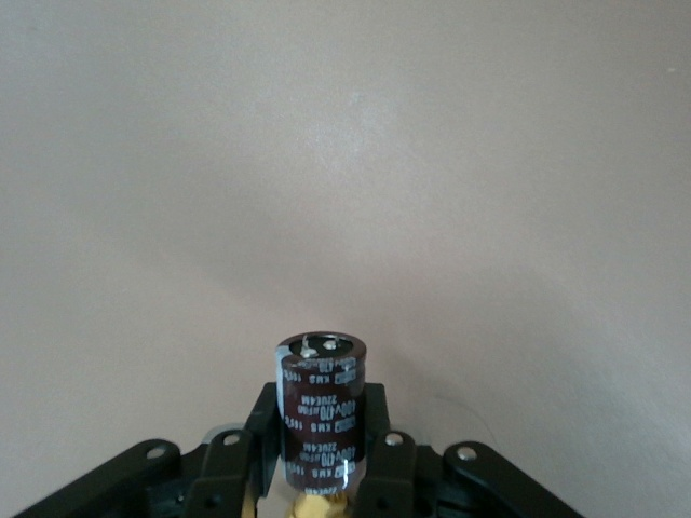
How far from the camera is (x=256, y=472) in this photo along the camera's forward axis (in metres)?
0.120

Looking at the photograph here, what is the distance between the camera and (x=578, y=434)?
0.231 m

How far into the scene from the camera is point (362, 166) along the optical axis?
244 mm

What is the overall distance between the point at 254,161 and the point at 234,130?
23 millimetres

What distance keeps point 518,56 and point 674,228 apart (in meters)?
0.123

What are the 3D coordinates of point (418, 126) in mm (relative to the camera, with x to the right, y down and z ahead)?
(39, -78, 237)

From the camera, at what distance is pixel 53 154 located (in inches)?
10.90

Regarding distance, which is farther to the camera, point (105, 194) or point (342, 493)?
point (105, 194)

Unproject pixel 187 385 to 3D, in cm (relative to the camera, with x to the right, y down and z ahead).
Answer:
(-10.4, 7.9, 26.9)

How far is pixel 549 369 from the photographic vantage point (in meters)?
0.232

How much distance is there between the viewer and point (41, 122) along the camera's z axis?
0.277m

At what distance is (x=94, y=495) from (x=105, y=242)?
0.716 feet

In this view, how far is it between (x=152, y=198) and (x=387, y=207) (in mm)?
150

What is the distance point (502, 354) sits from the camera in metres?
0.236

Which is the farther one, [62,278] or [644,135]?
[62,278]

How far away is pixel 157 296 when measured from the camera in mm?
269

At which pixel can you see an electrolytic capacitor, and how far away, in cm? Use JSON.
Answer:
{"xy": [320, 401], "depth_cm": 13.2}
